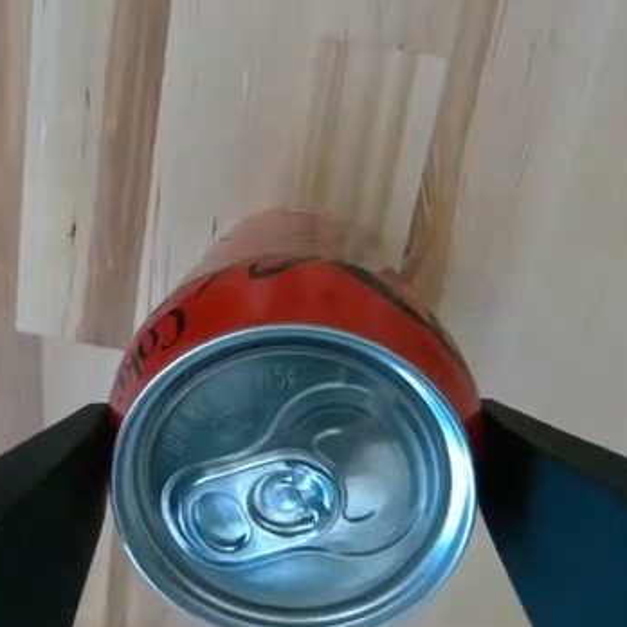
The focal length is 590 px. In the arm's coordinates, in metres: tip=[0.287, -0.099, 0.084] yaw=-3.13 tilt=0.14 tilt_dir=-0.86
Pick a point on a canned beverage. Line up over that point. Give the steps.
Canned beverage: pixel (296, 395)
Where the gripper would land: (292, 431)
Error right in the picture ≈ 0.001 m
Error up in the picture ≈ 0.015 m
Picture right, in the arm's axes = (cos(yaw), sin(yaw)) = (cos(-3.13), sin(-3.13)) = (-1.000, -0.012)
Picture up, in the arm's axes = (-sin(yaw), cos(yaw)) = (0.012, -1.000)
Move = error right · picture right + error up · picture up = 0.001 · (-1.000, -0.012) + 0.015 · (0.012, -1.000) = (-0.001, -0.015) m
New position = tip + move = (0.287, -0.099) + (-0.001, -0.015) = (0.286, -0.114) m
Length of the move = √((-0.001)² + (-0.015)²) = 0.015 m
Lined up before moving (within 0.02 m)? 0.015 < 0.02, so yes
